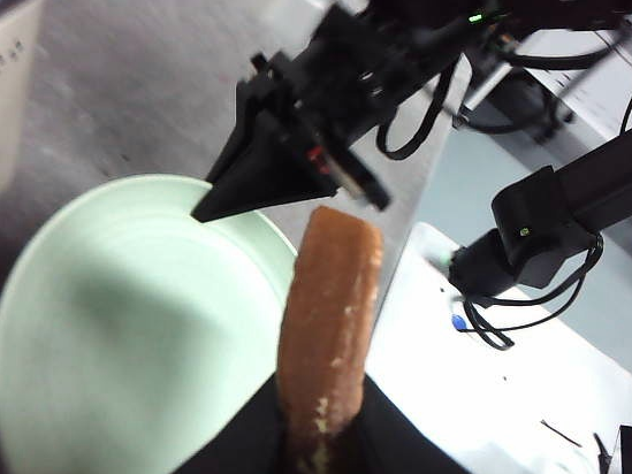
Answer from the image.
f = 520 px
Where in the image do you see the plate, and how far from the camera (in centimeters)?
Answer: (114, 337), 27 centimeters
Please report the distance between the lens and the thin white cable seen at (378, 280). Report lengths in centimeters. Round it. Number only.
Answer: Thin white cable not found.
